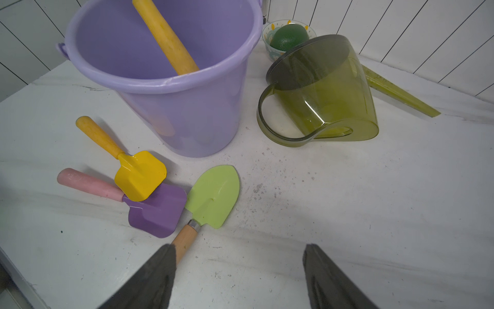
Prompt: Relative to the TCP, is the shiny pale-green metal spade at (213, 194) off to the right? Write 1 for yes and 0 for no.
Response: 0

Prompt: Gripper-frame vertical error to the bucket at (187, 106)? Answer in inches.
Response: The TCP, moving up or down in gripper coordinates to center on the bucket at (187, 106), needs to go 1.9 in up.

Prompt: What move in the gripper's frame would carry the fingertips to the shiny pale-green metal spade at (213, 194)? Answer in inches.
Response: Shift 1.8 in left, 3.7 in down and 6.5 in forward.

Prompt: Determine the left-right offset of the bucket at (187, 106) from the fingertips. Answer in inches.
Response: 2.2 in left.

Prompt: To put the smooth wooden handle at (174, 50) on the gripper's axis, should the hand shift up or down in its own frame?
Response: In the end effector's frame, the vertical direction toward the smooth wooden handle at (174, 50) is up.

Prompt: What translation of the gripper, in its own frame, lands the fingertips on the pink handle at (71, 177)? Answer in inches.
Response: In the end effector's frame, the offset from the fingertips to the pink handle at (71, 177) is 10.3 in left, 2.4 in down and 6.3 in forward.

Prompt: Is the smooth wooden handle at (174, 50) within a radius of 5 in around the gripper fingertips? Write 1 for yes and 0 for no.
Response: 0

